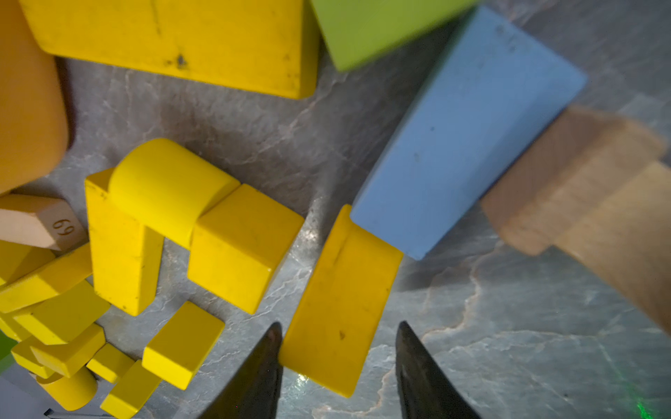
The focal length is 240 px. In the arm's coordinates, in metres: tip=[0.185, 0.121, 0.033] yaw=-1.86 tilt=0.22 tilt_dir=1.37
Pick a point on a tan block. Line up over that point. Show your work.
Tan block: at (581, 188)
Where the gripper would land: (349, 289)
Error right in the image ≈ 0.051 m
Error up in the image ≈ 0.070 m
Image right, in the arm's axes = (cos(yaw), sin(yaw)) = (cos(-1.86), sin(-1.86)) = (-0.285, -0.958)
Image up, in the arm's axes = (-sin(yaw), cos(yaw)) = (0.958, -0.285)
Move = error right × image right + error up × image up = 0.051 × (-0.285, -0.958) + 0.070 × (0.958, -0.285) = (0.053, -0.069) m
New position = tip + move = (0.185, 0.121) + (0.053, -0.069) = (0.238, 0.052) m
Distance to move = √(0.053² + (-0.069)²) = 0.087 m
Lined up already (within 0.02 m)? 0.087 ≥ 0.02, so no
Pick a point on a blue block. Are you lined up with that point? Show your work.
Blue block: at (468, 131)
Where the gripper would land: (349, 289)
Error right in the image ≈ 0.031 m
Error up in the image ≈ 0.077 m
Image right, in the arm's axes = (cos(yaw), sin(yaw)) = (cos(-1.86), sin(-1.86)) = (-0.285, -0.958)
Image up, in the arm's axes = (-sin(yaw), cos(yaw)) = (0.958, -0.285)
Move = error right × image right + error up × image up = 0.031 × (-0.285, -0.958) + 0.077 × (0.958, -0.285) = (0.065, -0.052) m
New position = tip + move = (0.185, 0.121) + (0.065, -0.052) = (0.250, 0.069) m
Distance to move = √(0.065² + (-0.052)²) = 0.083 m
Lined up (within 0.02 m)? 0.083 ≥ 0.02, so no
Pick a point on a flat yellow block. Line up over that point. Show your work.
Flat yellow block: at (341, 301)
Where the gripper would land: (349, 289)
Error right in the image ≈ 0.003 m
Error up in the image ≈ 0.026 m (measured parallel to the ground, though from here the point appears below the landing spot)
Image right, in the arm's axes = (cos(yaw), sin(yaw)) = (cos(-1.86), sin(-1.86)) = (-0.285, -0.958)
Image up, in the arm's axes = (-sin(yaw), cos(yaw)) = (0.958, -0.285)
Move = error right × image right + error up × image up = 0.003 × (-0.285, -0.958) + 0.026 × (0.958, -0.285) = (0.024, -0.010) m
New position = tip + move = (0.185, 0.121) + (0.024, -0.010) = (0.209, 0.111) m
Distance to move = √(0.024² + (-0.010)²) = 0.026 m
Lined up already (within 0.02 m)? 0.026 ≥ 0.02, so no
